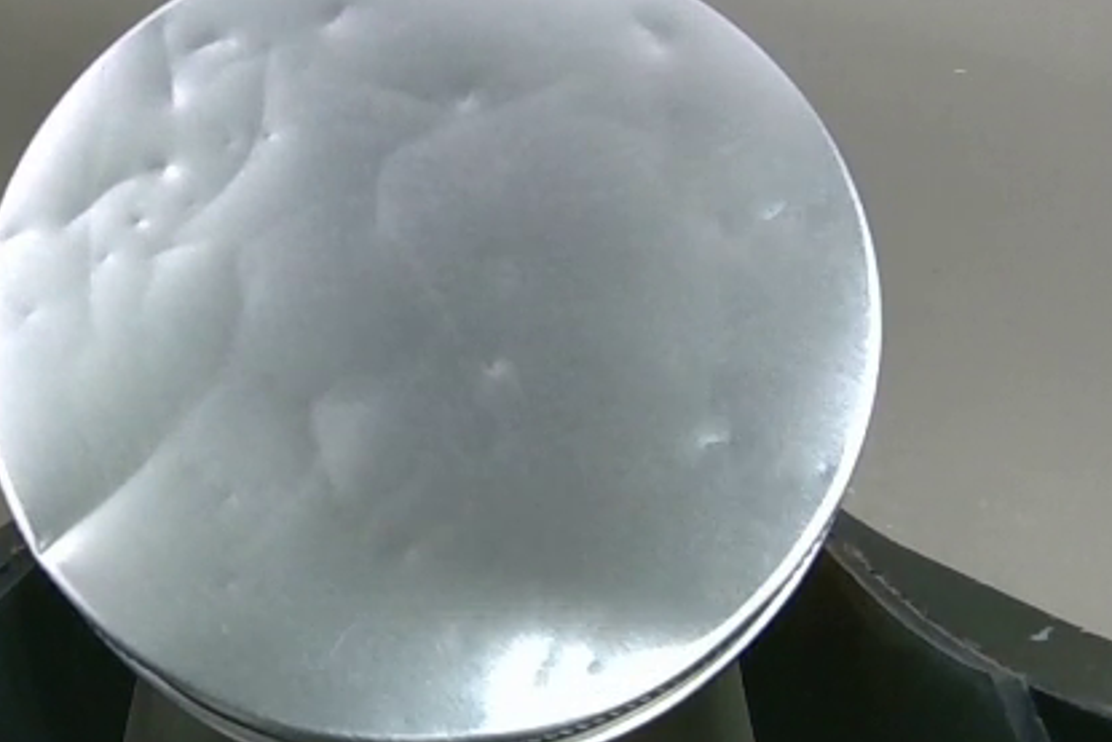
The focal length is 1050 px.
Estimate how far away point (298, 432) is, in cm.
8.7
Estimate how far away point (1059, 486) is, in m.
0.151
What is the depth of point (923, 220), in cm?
16.8
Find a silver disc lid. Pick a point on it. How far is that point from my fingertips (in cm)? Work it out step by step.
Where the fingertips would meet: pixel (435, 485), depth ≈ 14.9 cm
Silver disc lid: pixel (430, 306), depth ≈ 9.1 cm
Forward = object depth - fingertip depth = 9.1 - 14.9 = -5.8 cm
Right of the fingertips ≈ -0.1 cm
Down from the fingertips ≈ -2.3 cm
Straight-line distance = √(forward² + right² + down²) = √((-5.8)² + (-0.1)² + (-2.3)²) = 6.2 cm
